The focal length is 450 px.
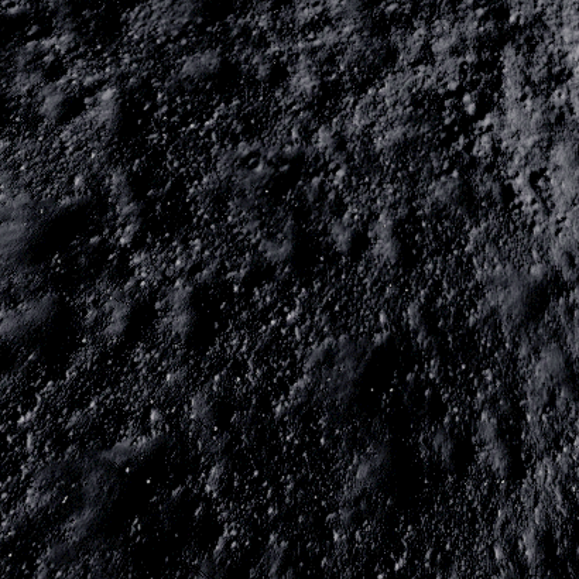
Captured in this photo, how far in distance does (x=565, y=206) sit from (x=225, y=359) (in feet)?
29.0

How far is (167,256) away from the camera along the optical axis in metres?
7.76

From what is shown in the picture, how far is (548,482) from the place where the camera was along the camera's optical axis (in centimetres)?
814

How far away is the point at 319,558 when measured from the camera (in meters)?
6.98

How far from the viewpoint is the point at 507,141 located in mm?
10662

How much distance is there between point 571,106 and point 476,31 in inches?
133

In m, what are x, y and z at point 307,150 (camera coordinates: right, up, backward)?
(0.37, 2.88, -9.03)

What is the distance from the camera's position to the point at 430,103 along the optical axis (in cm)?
1028

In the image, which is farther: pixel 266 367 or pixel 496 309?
pixel 496 309

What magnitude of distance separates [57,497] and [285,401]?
3395mm

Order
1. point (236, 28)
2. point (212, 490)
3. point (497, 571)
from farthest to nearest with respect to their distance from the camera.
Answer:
point (236, 28), point (497, 571), point (212, 490)

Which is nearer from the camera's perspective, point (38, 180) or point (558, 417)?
point (38, 180)

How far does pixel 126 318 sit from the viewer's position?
7340 mm

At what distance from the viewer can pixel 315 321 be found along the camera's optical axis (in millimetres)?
8031

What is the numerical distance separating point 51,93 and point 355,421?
310 inches

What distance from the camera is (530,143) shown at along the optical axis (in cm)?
1090

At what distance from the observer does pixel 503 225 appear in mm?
9744

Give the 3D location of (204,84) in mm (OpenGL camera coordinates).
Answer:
(-1718, 4189, -8880)

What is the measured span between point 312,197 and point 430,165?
2.97 metres

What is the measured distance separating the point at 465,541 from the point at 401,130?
793 cm

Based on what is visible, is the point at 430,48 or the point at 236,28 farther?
the point at 430,48

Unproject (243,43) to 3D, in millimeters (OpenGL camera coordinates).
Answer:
(-982, 5356, -9377)

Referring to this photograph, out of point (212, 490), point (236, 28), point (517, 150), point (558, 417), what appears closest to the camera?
point (212, 490)
